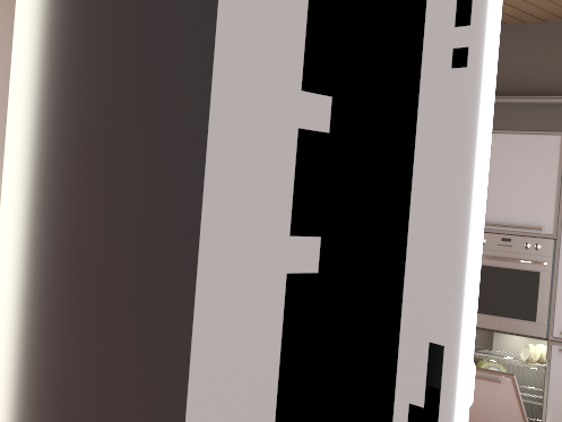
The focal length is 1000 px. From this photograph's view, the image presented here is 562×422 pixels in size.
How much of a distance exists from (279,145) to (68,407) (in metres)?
0.82

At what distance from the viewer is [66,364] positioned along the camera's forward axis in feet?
8.00

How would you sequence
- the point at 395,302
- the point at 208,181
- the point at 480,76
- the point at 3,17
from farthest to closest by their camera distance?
the point at 3,17 > the point at 480,76 > the point at 395,302 > the point at 208,181

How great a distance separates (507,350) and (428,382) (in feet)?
12.8

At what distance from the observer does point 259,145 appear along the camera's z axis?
235 centimetres

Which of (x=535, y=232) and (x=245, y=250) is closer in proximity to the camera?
(x=245, y=250)

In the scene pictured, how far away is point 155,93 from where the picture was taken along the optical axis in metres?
2.29

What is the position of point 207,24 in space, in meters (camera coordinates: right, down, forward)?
(-0.16, -0.41, 2.21)

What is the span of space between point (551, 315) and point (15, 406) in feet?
13.8

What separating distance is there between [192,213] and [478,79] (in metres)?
1.40

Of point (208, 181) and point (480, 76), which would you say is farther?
point (480, 76)

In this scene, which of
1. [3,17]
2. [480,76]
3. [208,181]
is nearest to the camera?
[208,181]

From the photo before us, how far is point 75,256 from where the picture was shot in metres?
2.43

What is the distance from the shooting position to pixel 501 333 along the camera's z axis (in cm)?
629

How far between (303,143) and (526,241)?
13.0ft

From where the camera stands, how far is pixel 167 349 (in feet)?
7.37

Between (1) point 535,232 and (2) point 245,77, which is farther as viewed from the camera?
(1) point 535,232

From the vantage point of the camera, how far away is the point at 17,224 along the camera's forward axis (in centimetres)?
257

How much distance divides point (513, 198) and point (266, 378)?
4096 mm

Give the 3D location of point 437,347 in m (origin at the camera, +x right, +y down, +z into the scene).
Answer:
(0.48, 0.42, 3.17)

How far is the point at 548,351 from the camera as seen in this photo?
6097 millimetres

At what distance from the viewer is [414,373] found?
121 inches

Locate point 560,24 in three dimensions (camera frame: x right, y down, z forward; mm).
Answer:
(1642, -1105, 6105)
